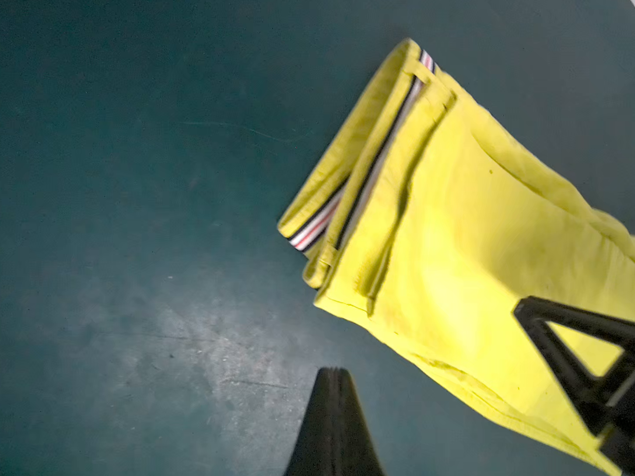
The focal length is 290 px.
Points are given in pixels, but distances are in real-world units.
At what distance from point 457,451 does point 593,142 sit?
38.0cm

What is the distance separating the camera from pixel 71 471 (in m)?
0.222

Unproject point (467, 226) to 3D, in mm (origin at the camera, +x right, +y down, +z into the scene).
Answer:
(137, -10, 260)

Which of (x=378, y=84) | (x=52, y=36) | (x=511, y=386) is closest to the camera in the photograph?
(x=52, y=36)

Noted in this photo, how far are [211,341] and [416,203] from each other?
192mm

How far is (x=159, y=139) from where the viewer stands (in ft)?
0.702

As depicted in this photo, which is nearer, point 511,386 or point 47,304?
point 47,304

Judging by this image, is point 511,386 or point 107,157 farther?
point 511,386

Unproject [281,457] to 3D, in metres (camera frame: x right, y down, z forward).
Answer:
(-0.030, 0.176, 0.264)

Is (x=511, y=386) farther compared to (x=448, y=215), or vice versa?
(x=511, y=386)

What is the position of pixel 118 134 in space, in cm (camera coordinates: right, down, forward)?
(-13.6, -6.7, 20.7)

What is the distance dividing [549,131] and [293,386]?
1.234ft

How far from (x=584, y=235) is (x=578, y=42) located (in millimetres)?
219

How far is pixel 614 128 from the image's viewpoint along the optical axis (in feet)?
1.149

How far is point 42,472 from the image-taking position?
0.711ft

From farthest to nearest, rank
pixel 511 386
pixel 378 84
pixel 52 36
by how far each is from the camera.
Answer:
pixel 511 386
pixel 378 84
pixel 52 36

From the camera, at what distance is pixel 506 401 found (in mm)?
304

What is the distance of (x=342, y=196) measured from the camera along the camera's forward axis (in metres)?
0.229

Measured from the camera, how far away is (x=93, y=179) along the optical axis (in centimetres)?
20.6

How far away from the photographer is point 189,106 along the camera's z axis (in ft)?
0.714

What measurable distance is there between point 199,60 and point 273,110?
0.061 meters

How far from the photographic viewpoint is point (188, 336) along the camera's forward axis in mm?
233

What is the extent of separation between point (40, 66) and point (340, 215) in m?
0.215
